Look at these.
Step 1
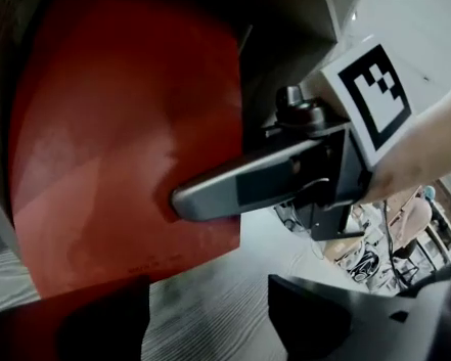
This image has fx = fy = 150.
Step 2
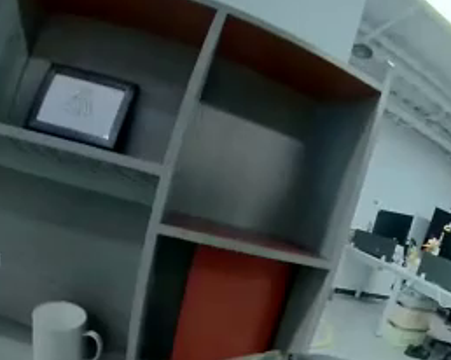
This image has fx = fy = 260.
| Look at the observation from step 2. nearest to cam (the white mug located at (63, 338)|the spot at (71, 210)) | the white mug located at (63, 338) |
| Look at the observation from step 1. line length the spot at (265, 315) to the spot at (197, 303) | 7.6 centimeters |
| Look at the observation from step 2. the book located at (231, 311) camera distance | 41.1 centimeters |
